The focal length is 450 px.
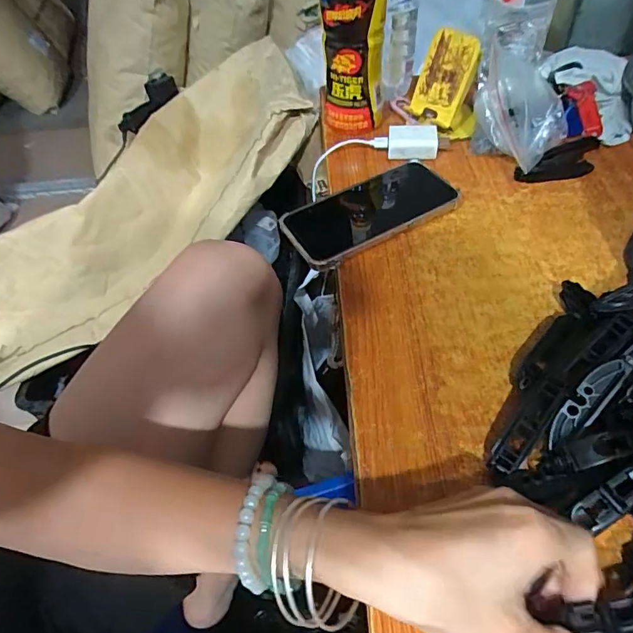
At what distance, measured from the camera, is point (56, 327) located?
756 millimetres

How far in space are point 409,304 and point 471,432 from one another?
0.117 meters

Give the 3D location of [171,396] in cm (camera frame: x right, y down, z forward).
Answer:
(-11.3, 6.3, 35.6)

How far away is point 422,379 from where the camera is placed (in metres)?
0.335

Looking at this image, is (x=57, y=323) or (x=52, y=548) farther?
(x=57, y=323)

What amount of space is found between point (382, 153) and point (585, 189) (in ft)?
0.702

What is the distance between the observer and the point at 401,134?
49.8cm

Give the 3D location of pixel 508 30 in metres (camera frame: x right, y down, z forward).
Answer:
(0.226, -0.336, 0.524)

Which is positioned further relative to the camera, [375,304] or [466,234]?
[466,234]

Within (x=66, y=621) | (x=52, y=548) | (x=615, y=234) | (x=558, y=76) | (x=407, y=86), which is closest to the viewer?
(x=52, y=548)

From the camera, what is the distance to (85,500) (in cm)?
25.2

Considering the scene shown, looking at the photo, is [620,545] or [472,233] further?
[472,233]

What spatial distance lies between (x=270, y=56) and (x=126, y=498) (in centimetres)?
70.0

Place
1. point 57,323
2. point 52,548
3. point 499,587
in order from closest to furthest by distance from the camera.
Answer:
point 499,587 < point 52,548 < point 57,323

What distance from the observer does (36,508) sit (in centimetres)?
24.7

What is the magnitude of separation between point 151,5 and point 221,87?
0.618 meters

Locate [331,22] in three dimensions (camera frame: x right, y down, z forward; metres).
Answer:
(0.016, -0.297, 0.453)

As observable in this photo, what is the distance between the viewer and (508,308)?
36.7 cm

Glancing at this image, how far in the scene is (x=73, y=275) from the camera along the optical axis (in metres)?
0.746

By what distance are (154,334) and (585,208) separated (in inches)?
16.39

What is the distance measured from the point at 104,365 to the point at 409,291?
0.262 metres

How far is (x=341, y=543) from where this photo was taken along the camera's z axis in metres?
0.215

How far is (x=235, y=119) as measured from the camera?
751mm
